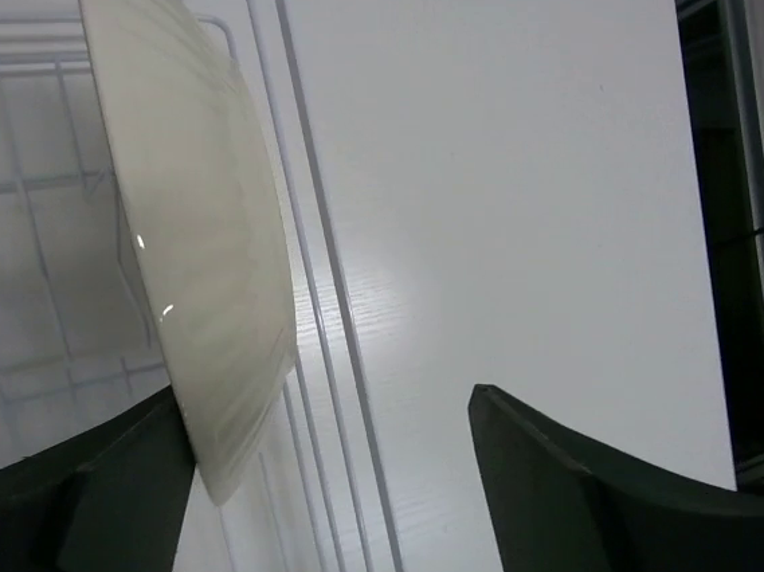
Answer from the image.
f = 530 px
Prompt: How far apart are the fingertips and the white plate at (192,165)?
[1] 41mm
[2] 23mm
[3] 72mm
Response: [3] 72mm

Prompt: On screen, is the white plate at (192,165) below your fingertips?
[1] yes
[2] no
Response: [2] no

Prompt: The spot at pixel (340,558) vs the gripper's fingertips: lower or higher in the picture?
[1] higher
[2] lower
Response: [2] lower

